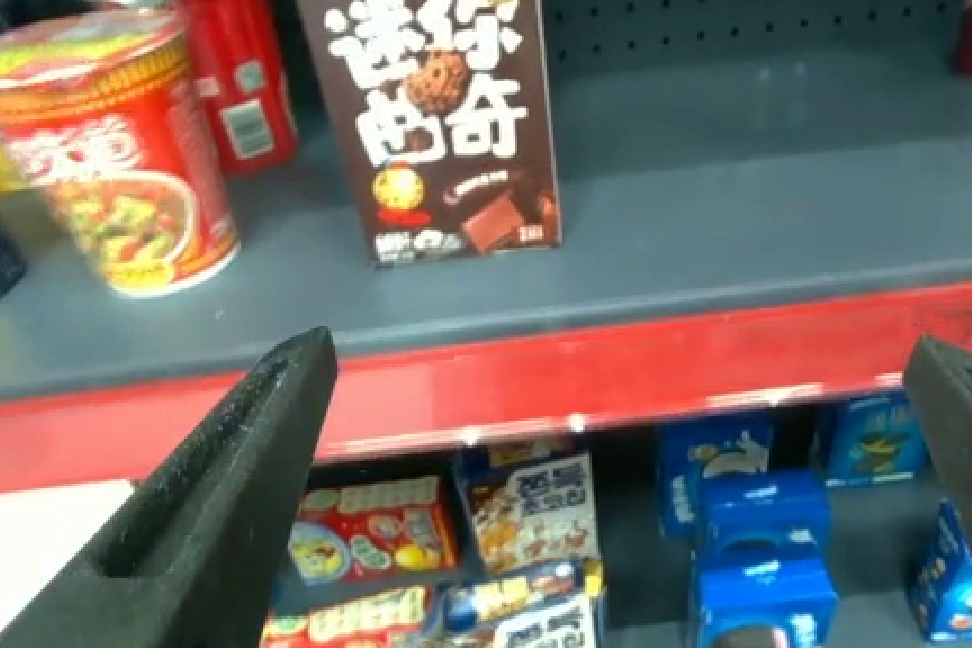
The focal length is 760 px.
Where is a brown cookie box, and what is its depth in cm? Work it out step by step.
Position in the image: (430, 66)
Opposite edges: (334, 125), (547, 104)
Size in the image = √((547 − 334)² + (125 − 104)²) = 214 px
Real size ≈ 8.7 cm
Distance from the camera = focal length × real size / size in the image = 760 × 8.7 / 214 = 30.9 cm
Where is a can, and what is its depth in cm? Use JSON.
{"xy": [75, 82], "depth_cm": 28.1}
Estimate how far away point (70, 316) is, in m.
0.343
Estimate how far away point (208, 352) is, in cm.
31.3
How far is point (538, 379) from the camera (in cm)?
31.0
